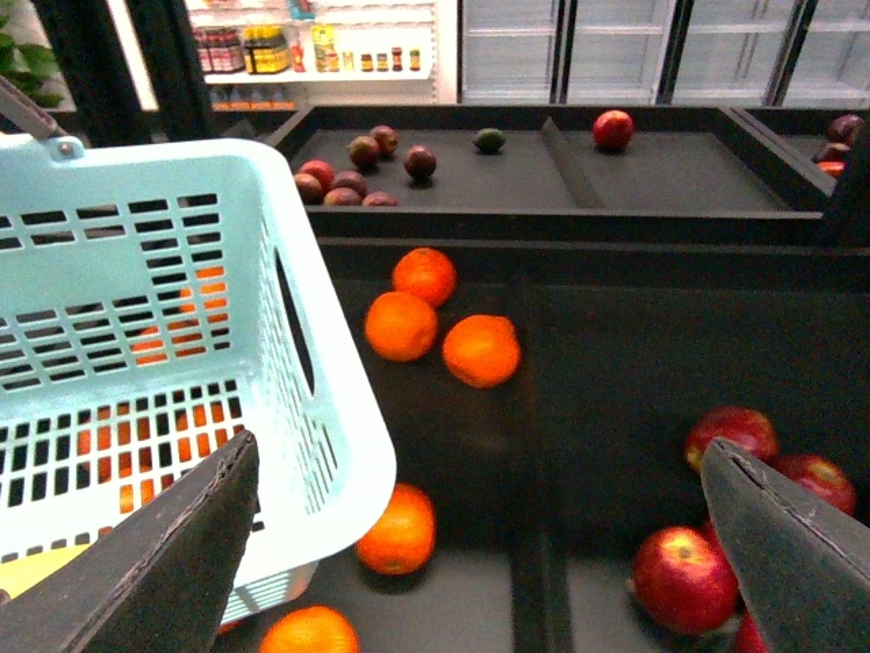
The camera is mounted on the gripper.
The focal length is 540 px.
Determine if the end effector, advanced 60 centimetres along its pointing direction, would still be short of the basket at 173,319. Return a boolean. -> false
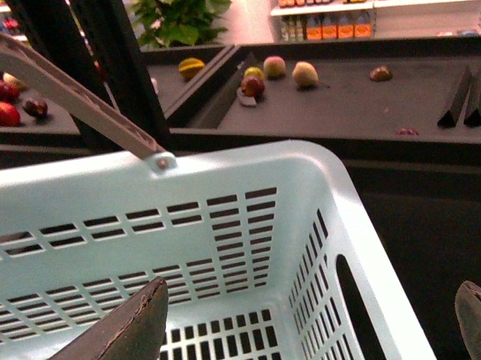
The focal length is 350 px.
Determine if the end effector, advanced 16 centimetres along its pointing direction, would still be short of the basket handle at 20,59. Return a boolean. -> false
